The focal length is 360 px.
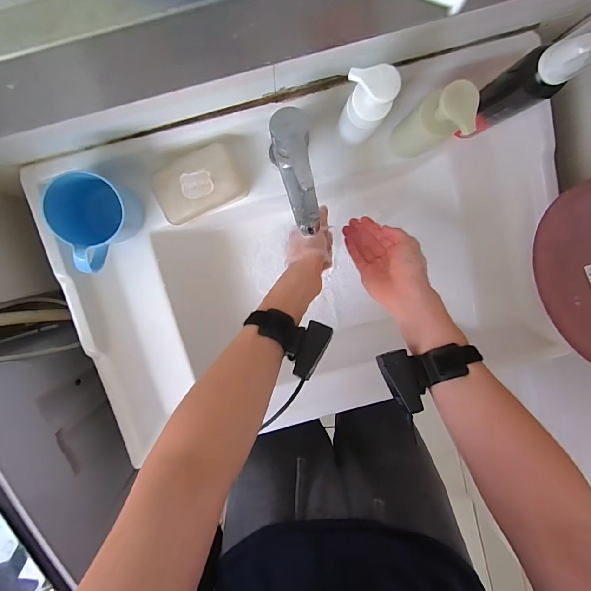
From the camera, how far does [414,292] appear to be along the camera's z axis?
428mm

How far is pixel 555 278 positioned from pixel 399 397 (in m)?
0.290

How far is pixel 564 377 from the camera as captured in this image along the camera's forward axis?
73.7 centimetres

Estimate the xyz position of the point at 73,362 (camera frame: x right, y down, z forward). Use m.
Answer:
(-0.369, 0.111, 0.590)

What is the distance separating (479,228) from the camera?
55.2cm

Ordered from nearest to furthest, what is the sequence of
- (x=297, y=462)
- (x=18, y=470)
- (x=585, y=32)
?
(x=585, y=32) → (x=18, y=470) → (x=297, y=462)

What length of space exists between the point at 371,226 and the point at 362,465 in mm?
383

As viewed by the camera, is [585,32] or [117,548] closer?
[117,548]

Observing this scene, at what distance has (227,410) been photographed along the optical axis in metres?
0.343

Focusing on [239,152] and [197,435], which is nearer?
[197,435]

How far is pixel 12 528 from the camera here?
410 millimetres

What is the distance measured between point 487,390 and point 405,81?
39.8cm

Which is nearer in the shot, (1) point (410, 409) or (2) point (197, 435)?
(2) point (197, 435)

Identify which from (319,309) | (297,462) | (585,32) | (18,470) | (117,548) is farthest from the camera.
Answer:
(319,309)

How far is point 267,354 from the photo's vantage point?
0.396m

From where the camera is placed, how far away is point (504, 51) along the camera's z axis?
47.5cm

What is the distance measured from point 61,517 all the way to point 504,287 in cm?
71.5

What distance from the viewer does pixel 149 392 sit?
551mm

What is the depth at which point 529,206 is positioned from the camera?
0.520 metres

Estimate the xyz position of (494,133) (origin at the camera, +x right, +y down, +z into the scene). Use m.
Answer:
(0.281, -0.229, 0.502)

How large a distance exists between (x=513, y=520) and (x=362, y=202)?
0.500m

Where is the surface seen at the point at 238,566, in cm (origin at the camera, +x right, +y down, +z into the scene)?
(-6.9, 32.6, 42.7)

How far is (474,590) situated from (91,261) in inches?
24.81
